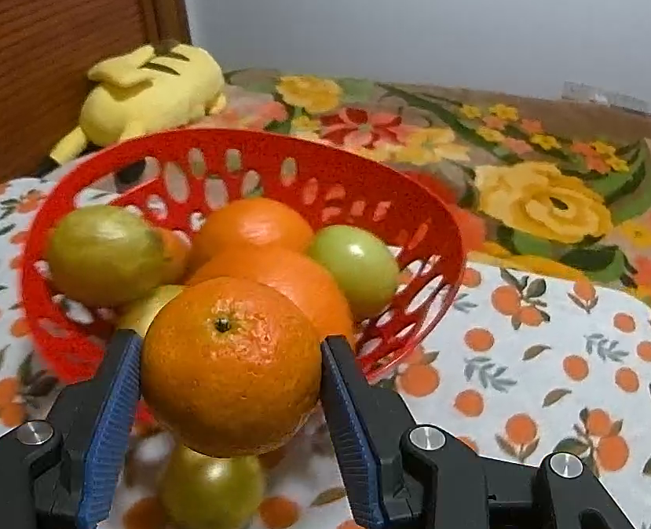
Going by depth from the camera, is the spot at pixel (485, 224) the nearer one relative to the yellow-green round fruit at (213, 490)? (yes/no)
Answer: No
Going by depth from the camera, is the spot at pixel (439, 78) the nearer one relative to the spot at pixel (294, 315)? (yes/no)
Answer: No
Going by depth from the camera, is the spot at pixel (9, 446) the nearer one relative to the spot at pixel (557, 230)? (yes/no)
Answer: Yes
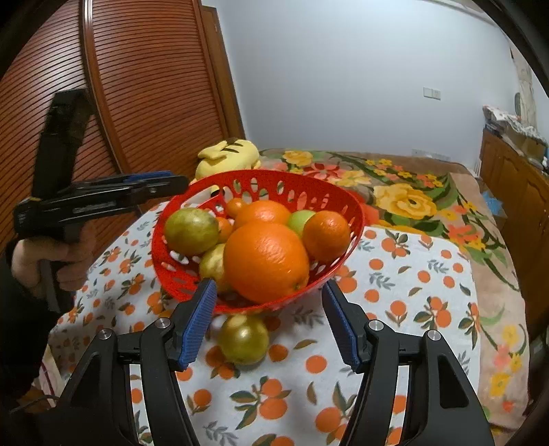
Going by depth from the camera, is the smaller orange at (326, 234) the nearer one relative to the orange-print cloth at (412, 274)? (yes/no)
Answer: Yes
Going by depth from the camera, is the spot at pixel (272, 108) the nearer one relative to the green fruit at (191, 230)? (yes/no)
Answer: No
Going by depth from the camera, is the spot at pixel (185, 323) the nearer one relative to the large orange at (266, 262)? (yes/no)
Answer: Yes
